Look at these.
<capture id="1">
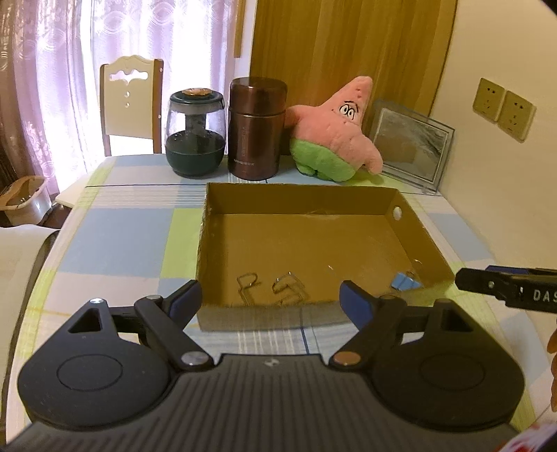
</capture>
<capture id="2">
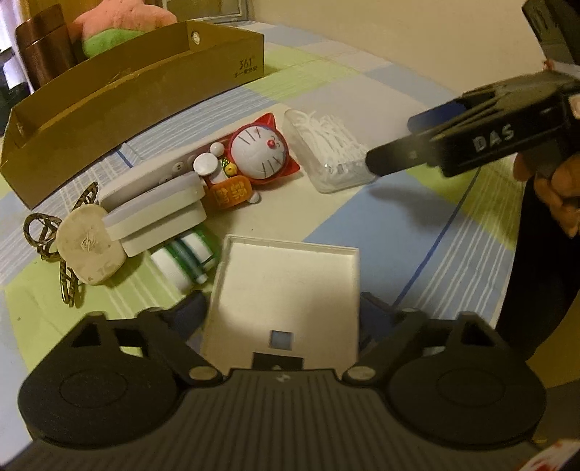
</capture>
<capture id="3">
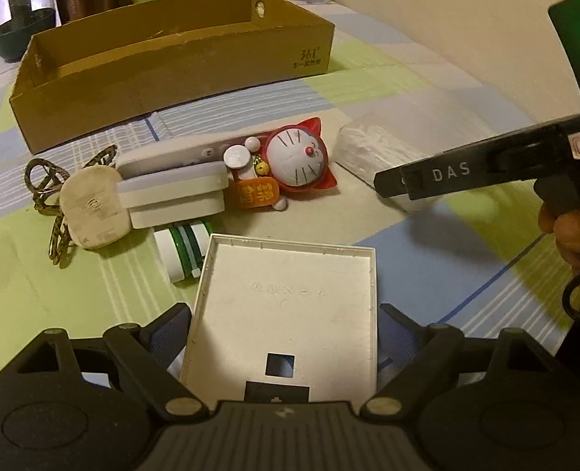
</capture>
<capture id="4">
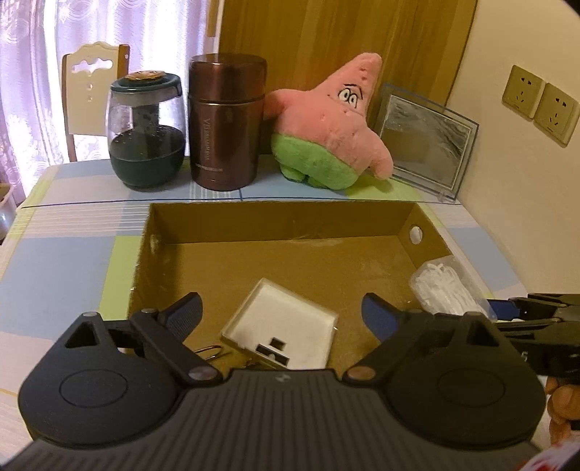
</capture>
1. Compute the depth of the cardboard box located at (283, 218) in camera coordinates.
31.5 cm or so.
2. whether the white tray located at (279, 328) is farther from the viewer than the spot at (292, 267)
No
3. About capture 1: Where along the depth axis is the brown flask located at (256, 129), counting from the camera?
It's about 46.0 cm away.
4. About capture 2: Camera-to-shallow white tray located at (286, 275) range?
Its depth is about 16.2 cm.
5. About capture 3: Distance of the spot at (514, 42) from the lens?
The spot at (514, 42) sits about 35.5 cm away.
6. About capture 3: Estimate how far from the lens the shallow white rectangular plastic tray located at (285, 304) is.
The shallow white rectangular plastic tray located at (285, 304) sits about 15.7 cm away.
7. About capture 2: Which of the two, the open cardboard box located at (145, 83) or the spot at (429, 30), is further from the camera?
The spot at (429, 30), I'd say.
